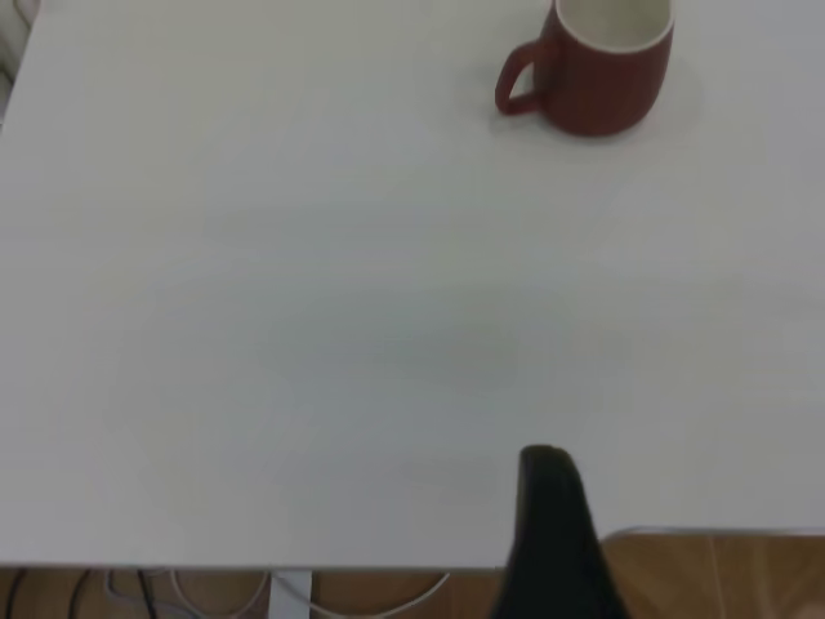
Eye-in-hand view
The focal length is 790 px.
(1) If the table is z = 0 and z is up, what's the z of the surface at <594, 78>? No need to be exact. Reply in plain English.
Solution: Measured up from the table, the surface at <594, 78> is at 6 cm.
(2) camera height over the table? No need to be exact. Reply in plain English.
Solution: The lens's height over the table is 48 cm.
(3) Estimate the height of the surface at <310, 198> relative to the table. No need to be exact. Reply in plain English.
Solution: Measured up from the table, the surface at <310, 198> is at 0 cm.
